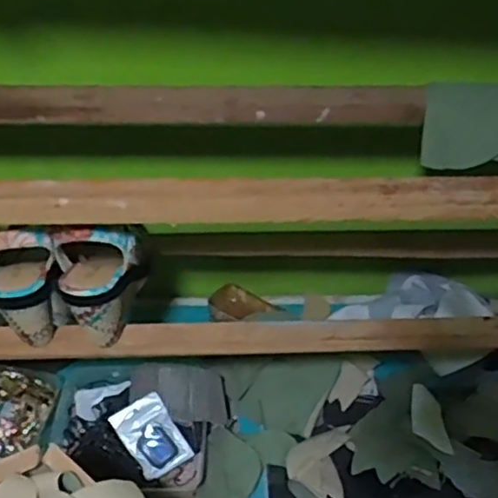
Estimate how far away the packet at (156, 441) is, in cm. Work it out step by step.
Endpoints: (130, 403), (172, 470)
Real size: about 10.2 cm
Size in pixels = sqrt((172 - 130)^2 + (470 - 403)^2) = 79 px
Focal length: about 660 px
Distance from the camera = focal length * real size / size in pixels = 660 * 10.2 / 79 = 85.2 cm
